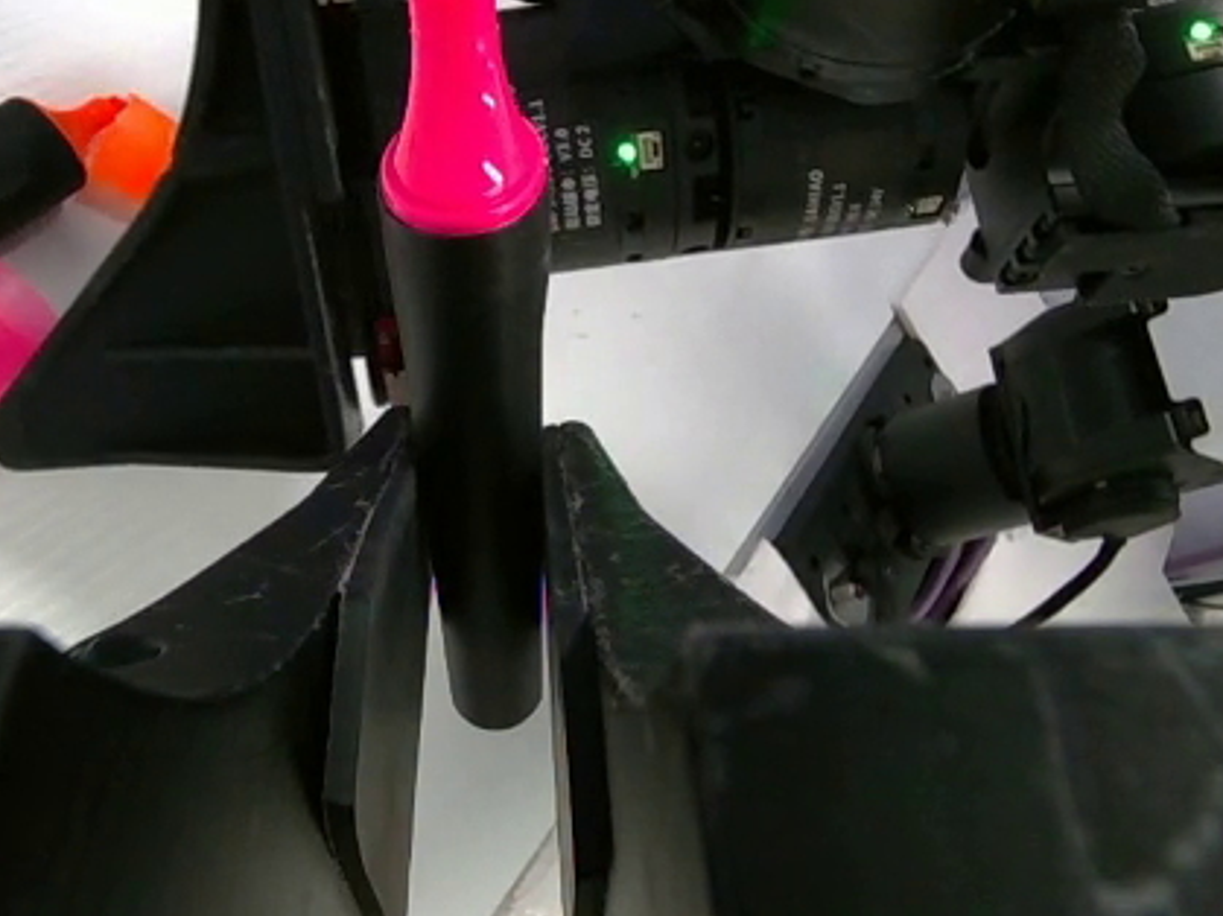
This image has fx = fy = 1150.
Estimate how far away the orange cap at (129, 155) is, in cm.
31.1
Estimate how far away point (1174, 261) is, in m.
0.219
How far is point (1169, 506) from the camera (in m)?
0.414
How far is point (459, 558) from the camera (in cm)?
12.5
